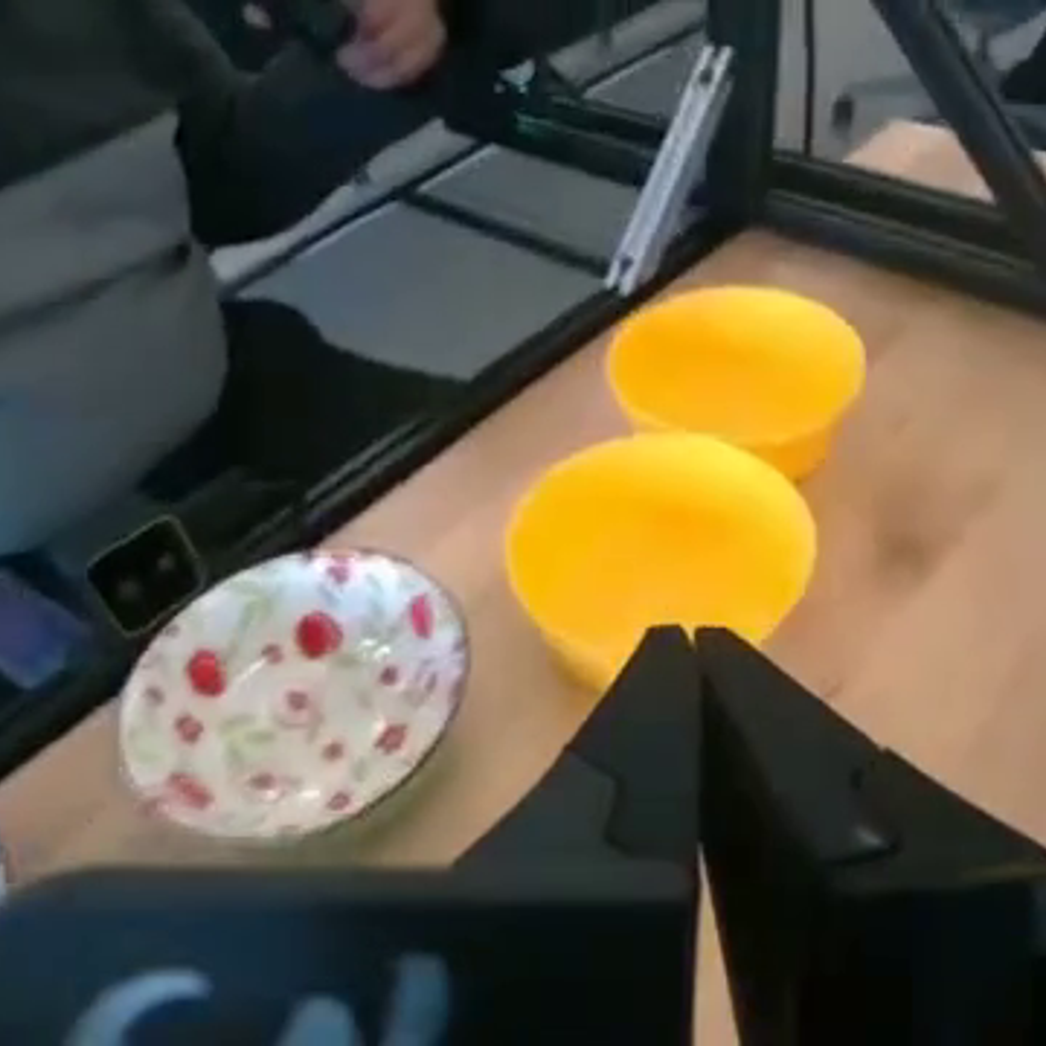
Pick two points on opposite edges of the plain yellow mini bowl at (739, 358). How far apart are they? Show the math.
Real size ≈ 12.6 cm
Edge pixels: (619, 330), (848, 403)
Size in pixels = √((848 - 619)² + (403 - 330)²) = 240 px
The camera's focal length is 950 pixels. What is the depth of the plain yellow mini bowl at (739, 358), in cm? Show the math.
Depth = focal length × real size / size in pixels = 950 × 12.6 / 240 = 49.9 cm
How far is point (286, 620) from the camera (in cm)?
38.8
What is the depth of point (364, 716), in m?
0.365
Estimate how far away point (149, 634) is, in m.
0.404
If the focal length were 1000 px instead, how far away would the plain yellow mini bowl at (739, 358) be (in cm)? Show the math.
Depth = focal length × real size / size in pixels = 1000 × 12.6 / 240 = 52.5 cm
